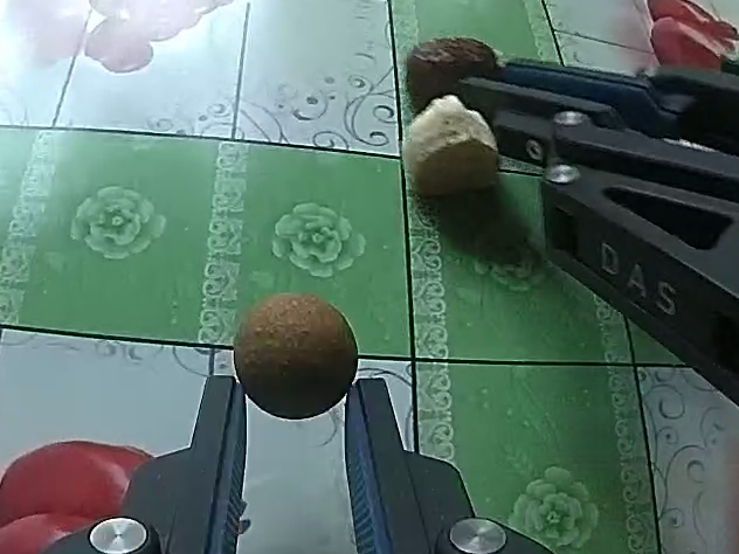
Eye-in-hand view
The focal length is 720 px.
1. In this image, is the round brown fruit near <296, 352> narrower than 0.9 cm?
No.
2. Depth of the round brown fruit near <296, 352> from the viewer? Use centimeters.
12.0
